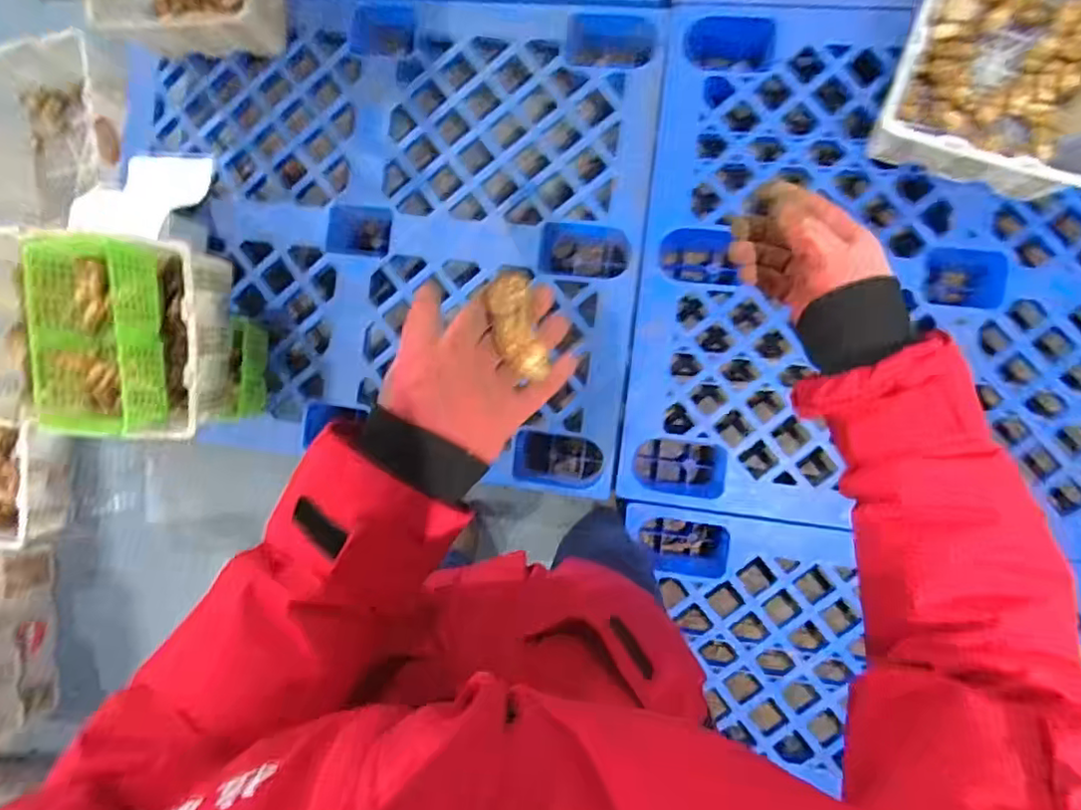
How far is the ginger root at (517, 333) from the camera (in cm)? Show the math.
Edge pixels: (501, 271), (532, 383)
Physical span ≈ 7.6 cm
Apparent span = √((532 - 501)² + (383 - 271)²) = 116 px
Focal length ≈ 620 px
Depth = focal length · physical span / apparent span = 620 · 7.6 / 116 = 40.6 cm
